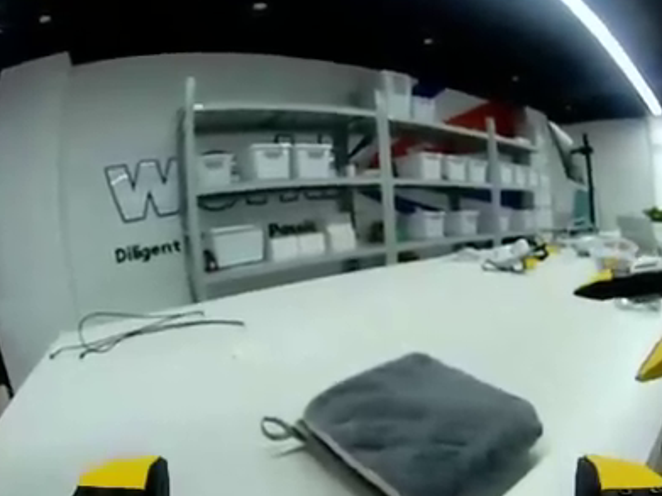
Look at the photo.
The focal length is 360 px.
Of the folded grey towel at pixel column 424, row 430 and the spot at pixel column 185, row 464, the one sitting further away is the spot at pixel column 185, row 464.
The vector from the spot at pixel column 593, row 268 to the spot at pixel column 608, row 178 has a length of 517.3 centimetres.
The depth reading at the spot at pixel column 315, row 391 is 46.0 centimetres.
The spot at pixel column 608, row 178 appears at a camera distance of 464.0 centimetres.
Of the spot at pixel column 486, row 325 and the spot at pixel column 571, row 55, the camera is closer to the spot at pixel column 486, row 325.
